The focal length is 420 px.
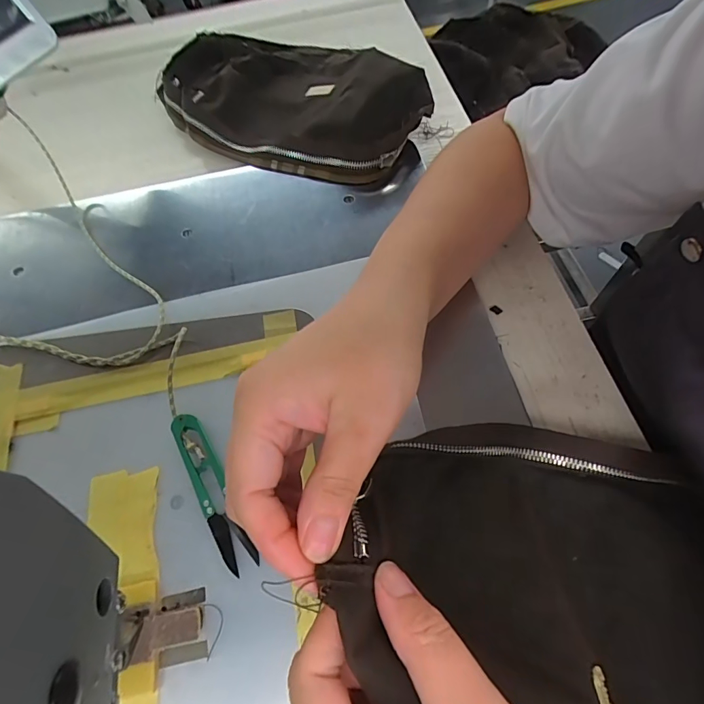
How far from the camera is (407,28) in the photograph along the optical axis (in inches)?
20.88

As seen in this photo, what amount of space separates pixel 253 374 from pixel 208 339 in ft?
0.60

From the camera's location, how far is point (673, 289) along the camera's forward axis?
0.727 ft

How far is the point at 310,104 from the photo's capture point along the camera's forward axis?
0.43 m

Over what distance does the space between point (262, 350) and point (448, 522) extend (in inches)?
7.10

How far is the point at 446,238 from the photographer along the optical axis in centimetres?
23.2

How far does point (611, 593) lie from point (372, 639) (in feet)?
0.48

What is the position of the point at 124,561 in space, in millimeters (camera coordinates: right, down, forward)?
(-139, 128, 254)

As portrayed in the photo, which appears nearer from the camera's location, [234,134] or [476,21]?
[234,134]

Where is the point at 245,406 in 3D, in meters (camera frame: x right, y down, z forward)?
(-0.039, 0.020, 0.154)

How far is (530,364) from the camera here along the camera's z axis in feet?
0.99

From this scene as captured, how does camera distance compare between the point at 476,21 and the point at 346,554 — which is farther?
the point at 476,21

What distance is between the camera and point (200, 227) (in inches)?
14.88

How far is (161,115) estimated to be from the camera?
1.566ft

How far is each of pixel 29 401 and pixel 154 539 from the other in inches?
5.87

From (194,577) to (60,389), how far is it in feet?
0.58

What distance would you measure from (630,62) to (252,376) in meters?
0.26

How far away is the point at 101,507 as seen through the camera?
0.27m

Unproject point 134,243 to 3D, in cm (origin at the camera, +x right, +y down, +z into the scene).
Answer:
(-19.3, -9.7, 37.2)

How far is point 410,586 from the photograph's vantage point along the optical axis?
15.6 cm

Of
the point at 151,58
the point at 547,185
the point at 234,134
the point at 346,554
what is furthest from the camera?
the point at 151,58

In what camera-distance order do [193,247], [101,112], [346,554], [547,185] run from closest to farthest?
1. [346,554]
2. [547,185]
3. [193,247]
4. [101,112]

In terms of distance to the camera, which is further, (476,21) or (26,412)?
(476,21)
